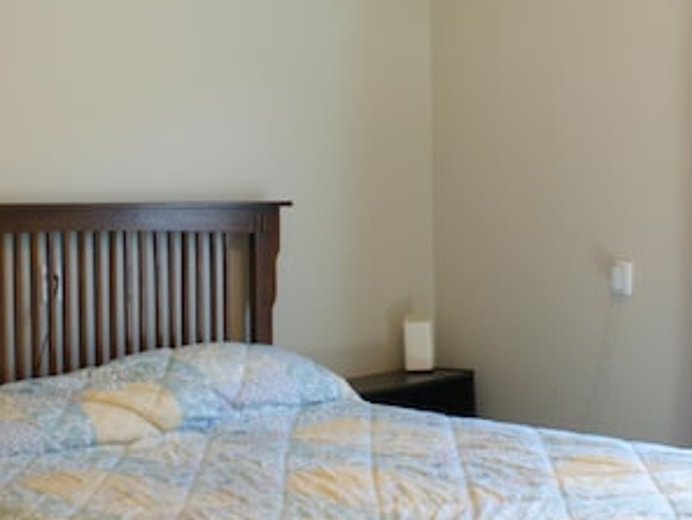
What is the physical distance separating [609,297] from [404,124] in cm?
109

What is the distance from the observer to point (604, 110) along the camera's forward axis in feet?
13.8

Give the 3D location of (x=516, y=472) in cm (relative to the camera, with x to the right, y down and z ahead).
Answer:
(39, 48, 276)

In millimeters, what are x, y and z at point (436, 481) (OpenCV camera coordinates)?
(202, 485, 2704)

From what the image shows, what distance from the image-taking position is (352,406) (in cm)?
373

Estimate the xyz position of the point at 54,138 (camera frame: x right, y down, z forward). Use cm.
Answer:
(-90, -38, 381)

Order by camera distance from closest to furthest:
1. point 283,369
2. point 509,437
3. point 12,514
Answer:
1. point 12,514
2. point 509,437
3. point 283,369

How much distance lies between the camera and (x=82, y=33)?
387 cm

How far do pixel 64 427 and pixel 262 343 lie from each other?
107 cm

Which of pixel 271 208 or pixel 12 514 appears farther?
pixel 271 208

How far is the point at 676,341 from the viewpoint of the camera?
404 centimetres

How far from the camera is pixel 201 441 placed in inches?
128

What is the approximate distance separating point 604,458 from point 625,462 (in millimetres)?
66

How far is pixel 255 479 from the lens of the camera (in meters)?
2.81

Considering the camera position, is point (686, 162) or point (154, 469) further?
point (686, 162)

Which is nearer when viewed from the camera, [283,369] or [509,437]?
[509,437]

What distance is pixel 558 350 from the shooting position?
14.5ft

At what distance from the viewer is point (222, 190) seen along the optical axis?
421 cm

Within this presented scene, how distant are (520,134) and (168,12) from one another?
53.7 inches

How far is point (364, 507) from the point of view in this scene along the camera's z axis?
252 centimetres

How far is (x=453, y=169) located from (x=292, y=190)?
2.31ft

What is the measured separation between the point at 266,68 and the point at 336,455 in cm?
177

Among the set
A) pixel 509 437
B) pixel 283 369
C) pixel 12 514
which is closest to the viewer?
pixel 12 514
